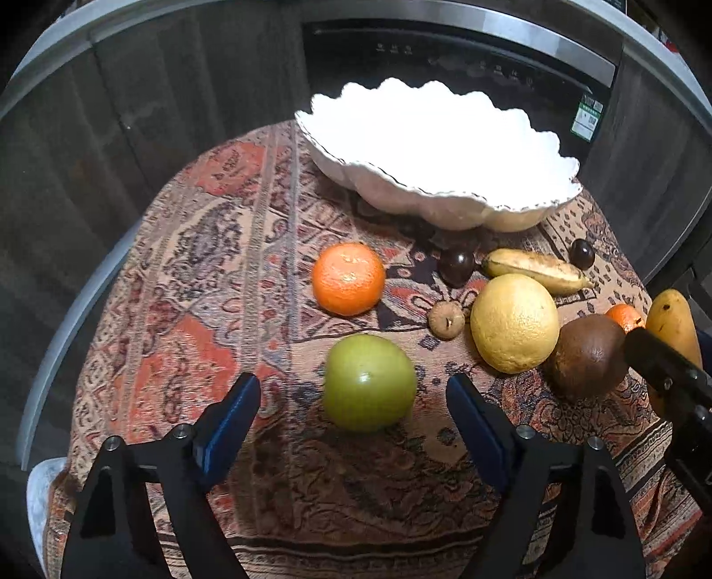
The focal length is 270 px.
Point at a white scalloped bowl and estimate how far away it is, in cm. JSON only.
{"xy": [445, 147], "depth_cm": 27.8}
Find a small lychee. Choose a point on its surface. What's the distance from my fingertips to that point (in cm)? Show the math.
Where the fingertips would meet: pixel (351, 374), depth ~ 13.1 cm
Small lychee: pixel (445, 320), depth ~ 15.4 cm
Ahead = object depth - fingertip depth = 15.4 - 13.1 = 2.3 cm
Right of the fingertips ~ 5.5 cm
Down from the fingertips ~ -2.4 cm
Straight-line distance = sqrt(ahead**2 + right**2 + down**2) = sqrt(2.3**2 + 5.5**2 + (-2.4)**2) = 6.4 cm
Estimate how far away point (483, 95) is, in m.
0.256
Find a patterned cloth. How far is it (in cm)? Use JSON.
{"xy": [201, 276], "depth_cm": 19.7}
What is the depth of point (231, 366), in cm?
15.8
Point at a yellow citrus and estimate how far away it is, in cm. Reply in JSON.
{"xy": [514, 323], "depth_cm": 12.1}
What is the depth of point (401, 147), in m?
0.275
